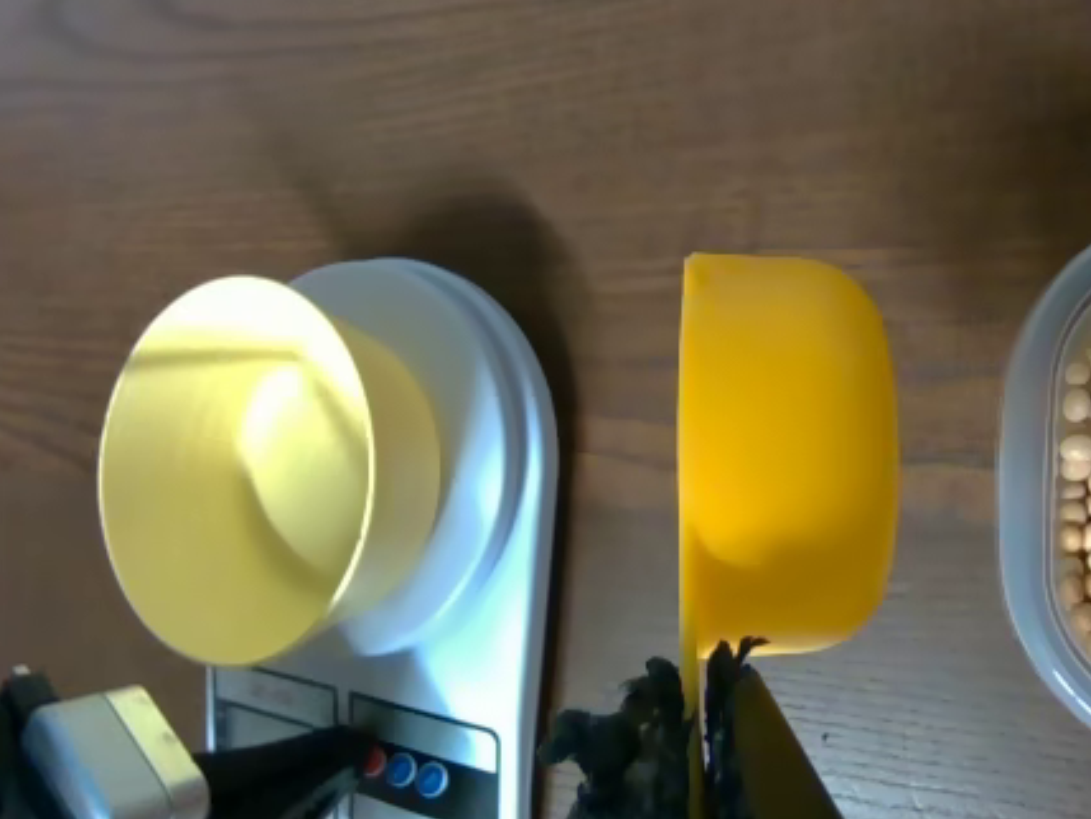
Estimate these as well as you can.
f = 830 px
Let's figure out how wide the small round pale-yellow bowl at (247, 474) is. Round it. 12 cm.
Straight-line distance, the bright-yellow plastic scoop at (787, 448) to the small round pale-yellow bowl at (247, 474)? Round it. 26 cm.
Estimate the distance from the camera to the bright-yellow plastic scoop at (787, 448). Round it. 10 cm.
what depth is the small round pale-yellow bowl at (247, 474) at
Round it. 30 cm.
